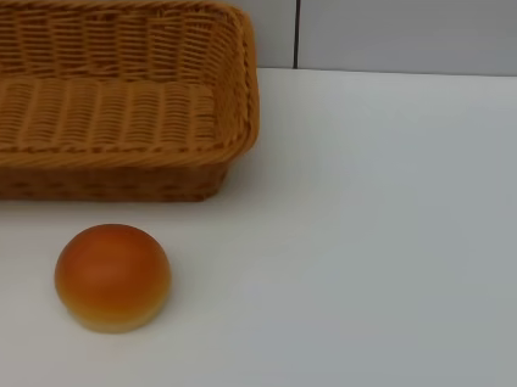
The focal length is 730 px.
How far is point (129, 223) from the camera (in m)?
0.51
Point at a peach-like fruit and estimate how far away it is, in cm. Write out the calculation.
Pixel: (114, 276)
Opposite edges: (112, 224), (112, 332)
Apparent span = 332 - 224 = 108 px
Real span: about 6.5 cm
Distance from the camera = focal length * real span / apparent span = 730 * 6.5 / 108 = 43.9 cm
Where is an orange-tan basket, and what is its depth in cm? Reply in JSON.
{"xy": [84, 107], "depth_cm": 59.1}
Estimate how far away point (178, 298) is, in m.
0.47
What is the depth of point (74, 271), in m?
0.42
